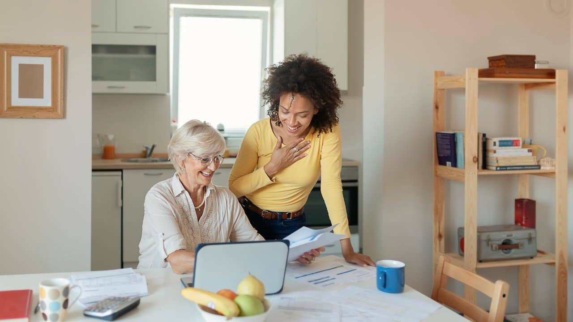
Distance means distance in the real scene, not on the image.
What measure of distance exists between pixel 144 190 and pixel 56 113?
49.3 inches

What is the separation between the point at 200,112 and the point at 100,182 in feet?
3.93

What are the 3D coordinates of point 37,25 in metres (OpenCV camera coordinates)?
(-1.31, -0.72, 2.95)

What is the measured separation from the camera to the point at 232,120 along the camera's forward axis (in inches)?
196

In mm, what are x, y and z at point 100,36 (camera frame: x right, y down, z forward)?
(-1436, -959, 4312)

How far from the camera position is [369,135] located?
3.15m

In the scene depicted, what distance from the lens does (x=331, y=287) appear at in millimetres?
1716

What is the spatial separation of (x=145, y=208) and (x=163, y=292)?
0.45m

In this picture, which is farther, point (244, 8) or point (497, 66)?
point (244, 8)

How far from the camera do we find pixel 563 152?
290cm

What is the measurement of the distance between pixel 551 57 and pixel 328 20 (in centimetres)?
188

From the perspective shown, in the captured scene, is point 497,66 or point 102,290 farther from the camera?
point 497,66

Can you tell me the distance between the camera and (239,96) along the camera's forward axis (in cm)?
499

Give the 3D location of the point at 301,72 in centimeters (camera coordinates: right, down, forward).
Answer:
(6, -34, 216)

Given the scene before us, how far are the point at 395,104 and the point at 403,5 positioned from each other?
54 cm

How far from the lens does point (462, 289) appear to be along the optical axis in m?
3.16

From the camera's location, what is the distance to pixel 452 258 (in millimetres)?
2998

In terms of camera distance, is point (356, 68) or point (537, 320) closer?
point (537, 320)

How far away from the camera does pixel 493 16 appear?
3143 mm

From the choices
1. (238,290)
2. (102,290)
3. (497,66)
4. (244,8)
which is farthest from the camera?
(244,8)

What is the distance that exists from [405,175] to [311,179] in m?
0.92

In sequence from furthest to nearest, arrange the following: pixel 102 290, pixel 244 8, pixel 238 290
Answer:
pixel 244 8, pixel 102 290, pixel 238 290

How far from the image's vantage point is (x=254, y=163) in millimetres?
2387
